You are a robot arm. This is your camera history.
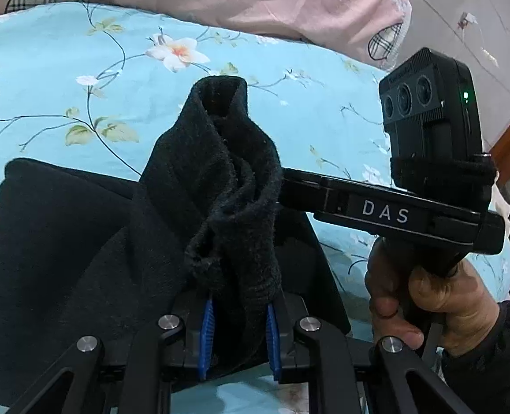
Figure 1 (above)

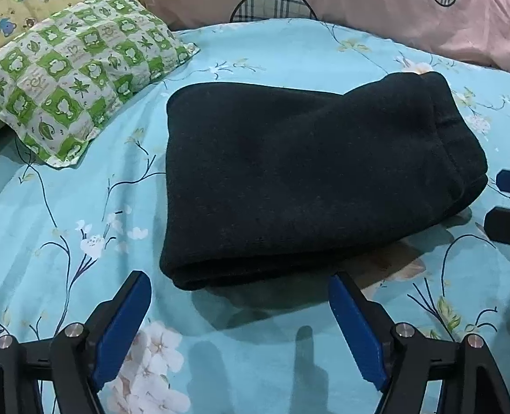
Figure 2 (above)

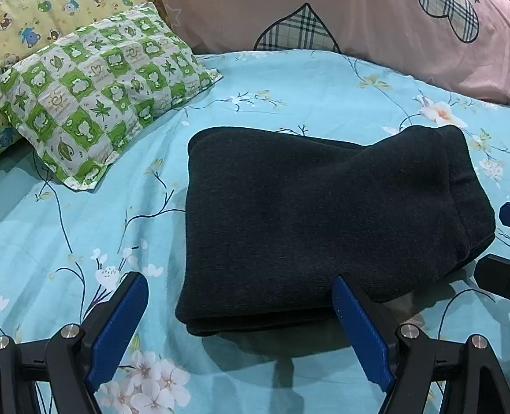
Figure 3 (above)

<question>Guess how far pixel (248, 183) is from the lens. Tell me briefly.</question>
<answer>Approximately 17.0 centimeters.</answer>
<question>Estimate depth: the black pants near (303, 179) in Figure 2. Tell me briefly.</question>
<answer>It's roughly 14.7 centimeters from the lens.</answer>
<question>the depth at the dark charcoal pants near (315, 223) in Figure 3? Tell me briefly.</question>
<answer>I'd estimate 16.0 centimeters.</answer>
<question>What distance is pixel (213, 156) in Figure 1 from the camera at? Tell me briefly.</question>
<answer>Depth: 11.0 centimeters.</answer>
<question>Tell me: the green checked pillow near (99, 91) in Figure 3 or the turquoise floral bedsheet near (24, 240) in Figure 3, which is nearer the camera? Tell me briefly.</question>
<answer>The turquoise floral bedsheet, it seems.</answer>
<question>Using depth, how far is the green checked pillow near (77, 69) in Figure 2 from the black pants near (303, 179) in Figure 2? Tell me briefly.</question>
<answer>Around 32.4 centimeters, point to point.</answer>
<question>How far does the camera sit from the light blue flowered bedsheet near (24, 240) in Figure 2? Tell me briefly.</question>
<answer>It's 17.4 centimeters away.</answer>
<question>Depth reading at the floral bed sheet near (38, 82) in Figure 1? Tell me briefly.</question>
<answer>About 25.0 centimeters from the camera.</answer>
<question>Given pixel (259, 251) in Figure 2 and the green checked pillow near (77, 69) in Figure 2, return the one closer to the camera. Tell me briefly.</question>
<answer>Pixel (259, 251) in Figure 2 is the nearer one.</answer>
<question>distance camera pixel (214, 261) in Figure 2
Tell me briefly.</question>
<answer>Roughly 12.0 centimeters.</answer>
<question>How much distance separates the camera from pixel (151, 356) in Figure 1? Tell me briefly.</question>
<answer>The camera is 6.3 centimeters from pixel (151, 356) in Figure 1.</answer>
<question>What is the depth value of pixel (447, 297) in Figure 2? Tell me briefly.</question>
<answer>14.4 centimeters or so.</answer>
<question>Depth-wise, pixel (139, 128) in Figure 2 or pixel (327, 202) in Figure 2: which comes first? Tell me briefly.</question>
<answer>The closer one is pixel (327, 202) in Figure 2.</answer>
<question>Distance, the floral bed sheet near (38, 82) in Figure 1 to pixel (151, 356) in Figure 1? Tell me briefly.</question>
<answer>Best guess: 38.4 centimeters.</answer>
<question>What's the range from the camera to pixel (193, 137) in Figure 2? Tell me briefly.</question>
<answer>It's 15.4 centimeters away.</answer>
